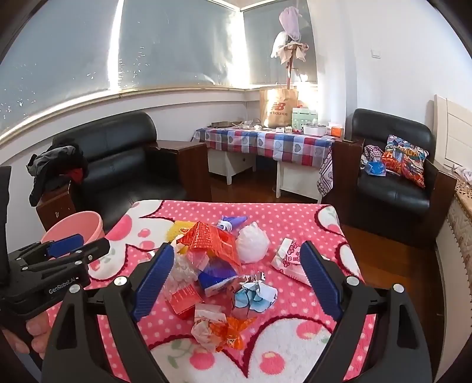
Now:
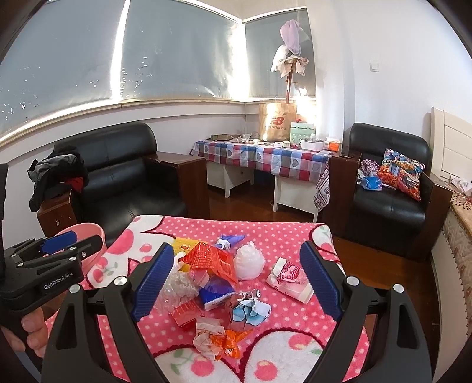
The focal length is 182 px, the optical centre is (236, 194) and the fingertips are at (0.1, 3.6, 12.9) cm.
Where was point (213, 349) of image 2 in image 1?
[213, 339]
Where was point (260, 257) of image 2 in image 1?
[264, 238]
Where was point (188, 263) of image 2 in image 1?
[186, 244]
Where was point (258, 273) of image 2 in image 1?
[262, 256]
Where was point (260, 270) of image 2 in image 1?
[264, 251]
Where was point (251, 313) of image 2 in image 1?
[255, 297]
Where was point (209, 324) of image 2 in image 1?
[209, 311]
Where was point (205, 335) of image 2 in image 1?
[205, 323]
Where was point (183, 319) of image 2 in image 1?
[182, 307]
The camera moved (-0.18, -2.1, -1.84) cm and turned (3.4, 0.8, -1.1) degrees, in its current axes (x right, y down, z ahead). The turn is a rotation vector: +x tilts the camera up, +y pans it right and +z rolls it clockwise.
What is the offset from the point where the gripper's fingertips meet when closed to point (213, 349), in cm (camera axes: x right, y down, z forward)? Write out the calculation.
Match in image 1: (213, 339)
Lens distortion: too large to triangulate
Estimated depth ≈ 15.1 cm
Right of the camera ≈ -2.7 cm
Down from the camera ≈ 17.9 cm
From the fingertips = (right, down, depth) - fingertips = (-2.7, 17.9, 15.1) - (0.1, 3.6, 12.9) = (-2.8, 14.3, 2.2) cm
Between the fingers? no
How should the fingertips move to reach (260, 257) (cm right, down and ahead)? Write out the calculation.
Match in image 1: (264, 238)
Lens distortion: small
Corrected for the turn = (264, 238) rotated by (-3.4, -0.8, 1.1) degrees = (261, 250)
Parallax in y = 250 - 257 = -7 px, too small to triangulate
Estimated depth ≈ 29.3 cm
Right of the camera ≈ 4.0 cm
Down from the camera ≈ 10.8 cm
From the fingertips = (right, down, depth) - fingertips = (4.0, 10.8, 29.3) - (0.1, 3.6, 12.9) = (3.9, 7.2, 16.4) cm
Between the fingers? no
